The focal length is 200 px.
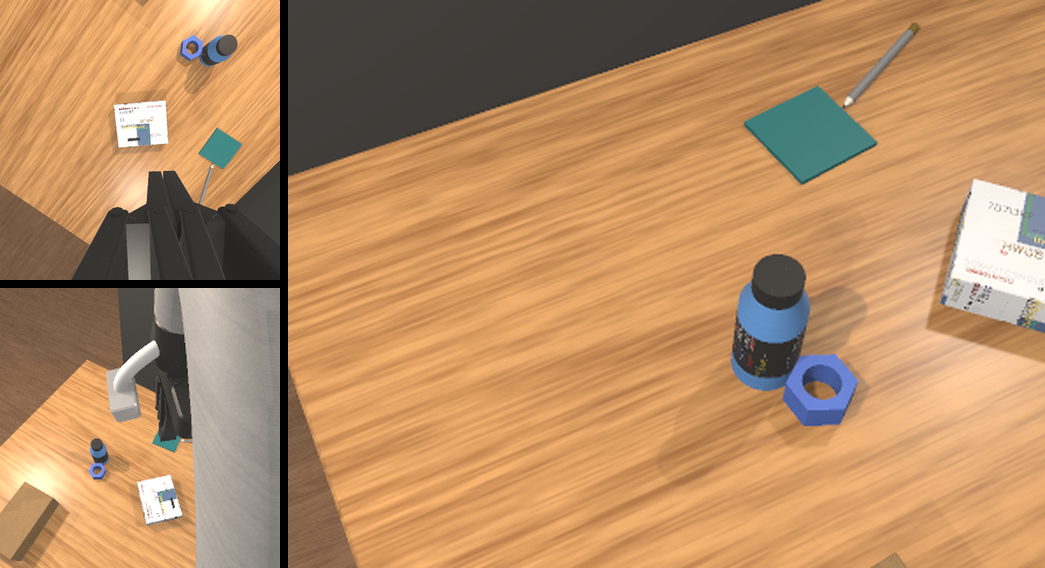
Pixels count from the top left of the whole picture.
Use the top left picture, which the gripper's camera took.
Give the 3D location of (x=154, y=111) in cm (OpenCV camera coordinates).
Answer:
(2.9, -5.8, 40.7)

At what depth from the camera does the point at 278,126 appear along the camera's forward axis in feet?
1.447

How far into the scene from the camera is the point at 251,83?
0.421m

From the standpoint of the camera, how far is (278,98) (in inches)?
16.84

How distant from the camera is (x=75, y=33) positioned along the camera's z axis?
40.7 cm

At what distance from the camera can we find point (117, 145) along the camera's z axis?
45.7cm

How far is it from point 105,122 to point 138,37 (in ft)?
0.614

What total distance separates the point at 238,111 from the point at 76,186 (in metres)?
0.405

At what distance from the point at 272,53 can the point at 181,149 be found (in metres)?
0.272

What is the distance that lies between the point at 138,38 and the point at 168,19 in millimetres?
68

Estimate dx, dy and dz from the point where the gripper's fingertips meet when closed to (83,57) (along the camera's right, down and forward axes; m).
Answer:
(-0.129, -0.198, 0.295)

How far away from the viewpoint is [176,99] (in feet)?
1.417

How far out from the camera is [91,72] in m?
0.423

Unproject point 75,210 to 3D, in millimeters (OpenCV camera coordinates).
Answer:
(-155, 172, 496)

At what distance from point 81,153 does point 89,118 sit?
8.2 cm

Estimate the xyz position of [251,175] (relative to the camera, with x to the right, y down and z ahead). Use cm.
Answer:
(26.3, 8.3, 46.8)

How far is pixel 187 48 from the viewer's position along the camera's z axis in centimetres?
40.9

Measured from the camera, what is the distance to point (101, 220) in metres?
0.501

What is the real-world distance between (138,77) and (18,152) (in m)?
0.317
